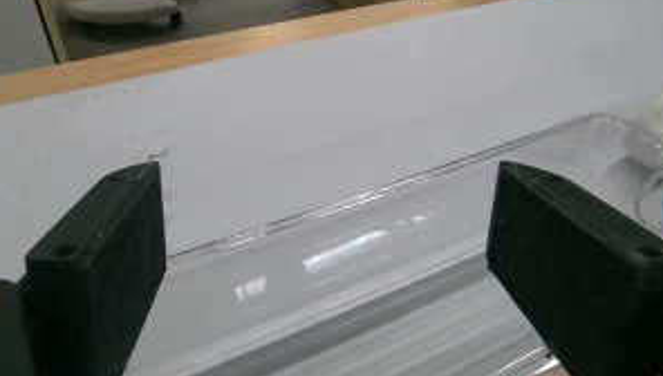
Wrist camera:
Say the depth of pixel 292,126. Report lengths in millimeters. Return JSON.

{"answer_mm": 366}

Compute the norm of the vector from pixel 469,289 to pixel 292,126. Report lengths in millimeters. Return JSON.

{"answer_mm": 175}

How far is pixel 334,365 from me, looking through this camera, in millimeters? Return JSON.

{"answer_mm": 227}

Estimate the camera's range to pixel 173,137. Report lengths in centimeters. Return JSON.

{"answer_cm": 34.6}

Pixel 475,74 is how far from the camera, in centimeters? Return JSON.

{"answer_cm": 43.8}

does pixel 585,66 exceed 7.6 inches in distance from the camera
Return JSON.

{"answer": true}

